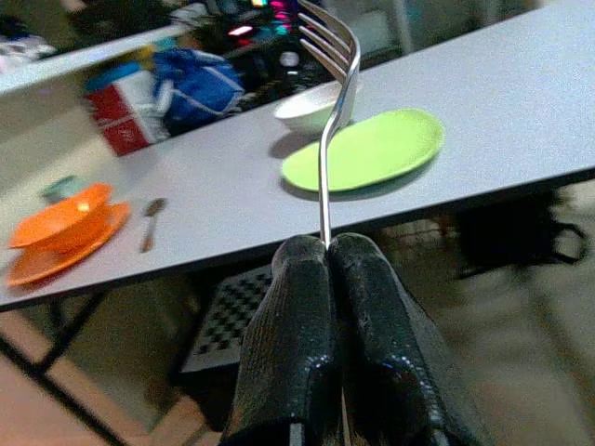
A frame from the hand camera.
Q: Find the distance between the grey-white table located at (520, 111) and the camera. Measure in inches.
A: 18 inches
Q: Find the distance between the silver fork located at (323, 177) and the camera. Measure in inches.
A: 5 inches
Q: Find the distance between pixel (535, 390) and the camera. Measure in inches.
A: 32 inches
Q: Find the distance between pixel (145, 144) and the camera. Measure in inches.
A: 45 inches
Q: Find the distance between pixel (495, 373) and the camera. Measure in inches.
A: 34 inches
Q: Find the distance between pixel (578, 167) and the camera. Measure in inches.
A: 13 inches
